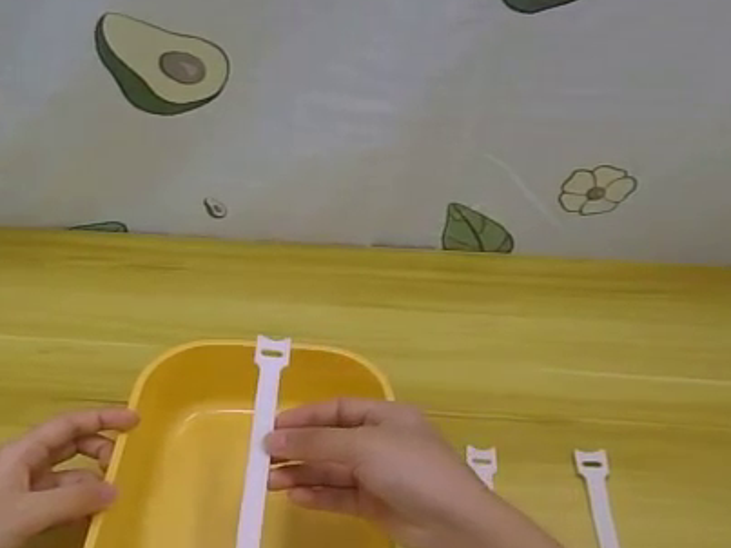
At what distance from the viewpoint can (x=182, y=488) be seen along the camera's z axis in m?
0.534

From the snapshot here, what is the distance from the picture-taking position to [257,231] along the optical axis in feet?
2.376

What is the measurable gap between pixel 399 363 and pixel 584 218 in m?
0.215

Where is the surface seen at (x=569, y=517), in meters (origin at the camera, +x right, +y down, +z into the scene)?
(0.126, 0.168, 0.540)

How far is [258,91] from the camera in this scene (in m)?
0.626

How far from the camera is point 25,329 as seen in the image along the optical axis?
623 millimetres

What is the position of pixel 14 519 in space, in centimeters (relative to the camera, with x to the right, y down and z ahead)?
(-18.2, 14.1, 42.4)

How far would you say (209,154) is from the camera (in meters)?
0.670

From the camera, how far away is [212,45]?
0.597 metres

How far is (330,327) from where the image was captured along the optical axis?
2.102 feet

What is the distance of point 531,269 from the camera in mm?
702

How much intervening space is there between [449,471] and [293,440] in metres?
0.081

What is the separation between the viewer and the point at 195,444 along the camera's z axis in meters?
0.557

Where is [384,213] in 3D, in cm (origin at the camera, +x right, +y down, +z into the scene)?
(1.4, -5.6, 70.7)
